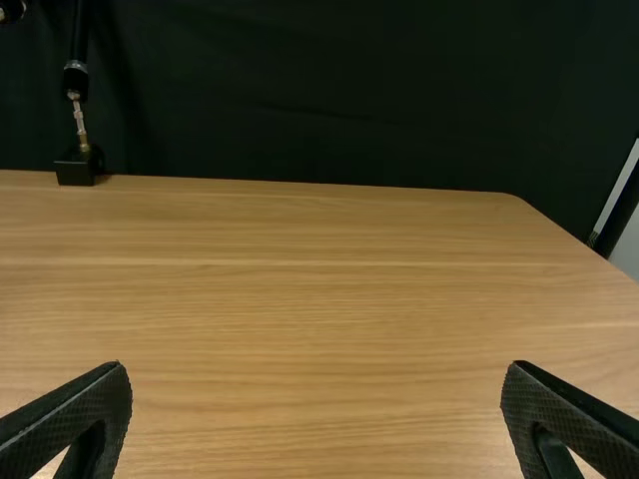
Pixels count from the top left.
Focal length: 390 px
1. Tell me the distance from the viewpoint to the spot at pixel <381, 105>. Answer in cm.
around 66 cm
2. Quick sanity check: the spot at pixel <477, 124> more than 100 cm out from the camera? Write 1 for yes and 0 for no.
0
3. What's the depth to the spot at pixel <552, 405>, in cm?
around 7 cm
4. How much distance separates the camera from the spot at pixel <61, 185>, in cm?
around 53 cm
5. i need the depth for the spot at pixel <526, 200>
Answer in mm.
around 772 mm
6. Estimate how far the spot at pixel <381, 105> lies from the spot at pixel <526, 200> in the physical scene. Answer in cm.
around 36 cm
